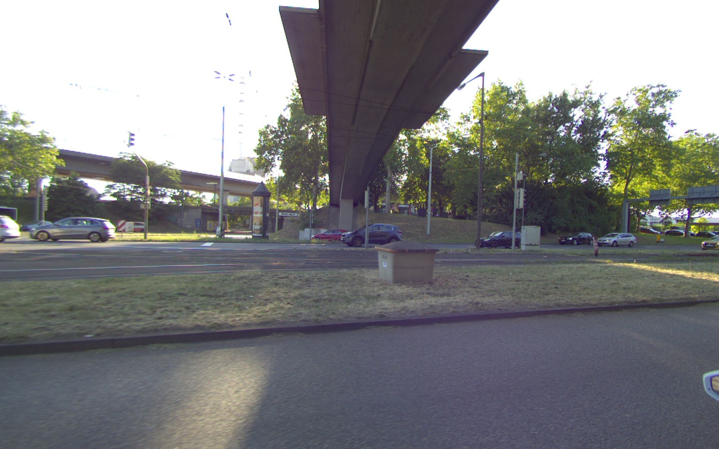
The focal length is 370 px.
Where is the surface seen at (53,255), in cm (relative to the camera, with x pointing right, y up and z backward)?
(-851, -84, -1036)

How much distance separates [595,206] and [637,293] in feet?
178

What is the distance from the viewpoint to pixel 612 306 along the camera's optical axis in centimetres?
675

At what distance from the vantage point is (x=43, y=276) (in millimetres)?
7001

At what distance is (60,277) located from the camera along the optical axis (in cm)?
715

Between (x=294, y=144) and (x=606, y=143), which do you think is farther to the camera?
(x=606, y=143)

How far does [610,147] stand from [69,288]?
65.5 metres

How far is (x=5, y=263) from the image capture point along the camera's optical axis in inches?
345

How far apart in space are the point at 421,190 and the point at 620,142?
3119 centimetres

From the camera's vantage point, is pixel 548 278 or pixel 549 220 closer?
pixel 548 278

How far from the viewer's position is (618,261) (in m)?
14.0

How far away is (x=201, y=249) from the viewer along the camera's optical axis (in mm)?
14082

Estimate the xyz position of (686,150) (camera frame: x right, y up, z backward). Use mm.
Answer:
(52858, 11455, -59820)

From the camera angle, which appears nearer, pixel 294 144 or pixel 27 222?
pixel 27 222

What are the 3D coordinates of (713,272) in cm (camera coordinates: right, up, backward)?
(1140, -147, -1191)

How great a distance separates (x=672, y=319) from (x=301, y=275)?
6.86 metres

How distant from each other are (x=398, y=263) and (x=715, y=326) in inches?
214

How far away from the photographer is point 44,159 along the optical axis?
210 ft

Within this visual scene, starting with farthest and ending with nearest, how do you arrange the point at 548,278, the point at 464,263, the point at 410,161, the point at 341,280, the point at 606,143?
the point at 606,143 → the point at 410,161 → the point at 464,263 → the point at 548,278 → the point at 341,280

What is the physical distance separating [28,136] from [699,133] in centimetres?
10901

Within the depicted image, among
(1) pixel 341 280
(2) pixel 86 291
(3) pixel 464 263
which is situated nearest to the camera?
(2) pixel 86 291

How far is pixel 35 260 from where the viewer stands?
9454 millimetres

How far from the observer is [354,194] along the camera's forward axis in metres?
48.1
